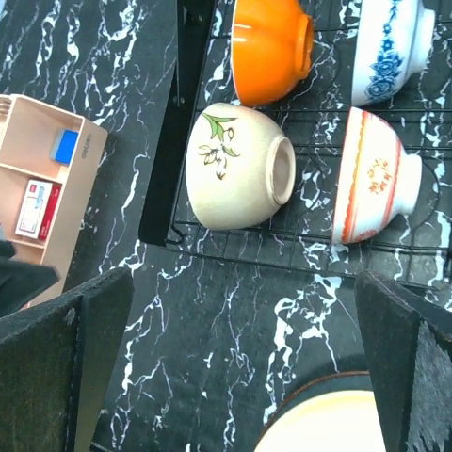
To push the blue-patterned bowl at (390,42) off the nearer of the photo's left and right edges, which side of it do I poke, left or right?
Left.
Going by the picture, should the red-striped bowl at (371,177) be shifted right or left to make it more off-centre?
Right.
